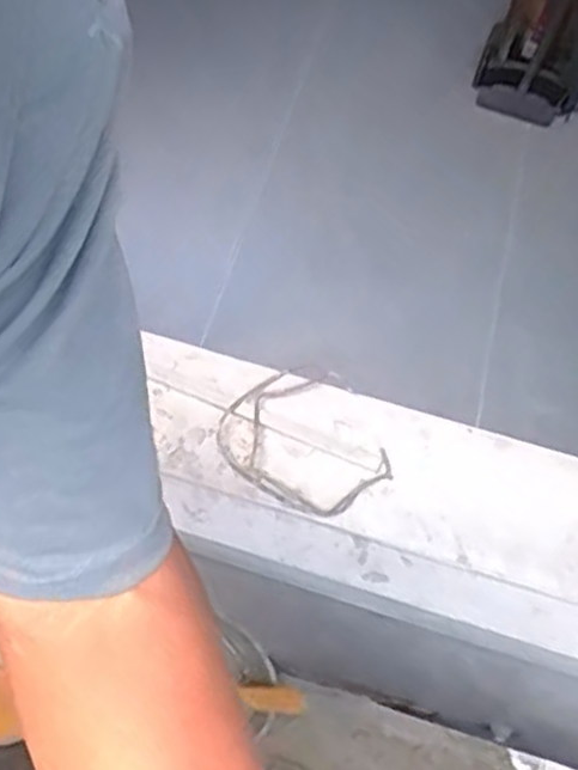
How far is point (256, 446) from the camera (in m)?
1.453
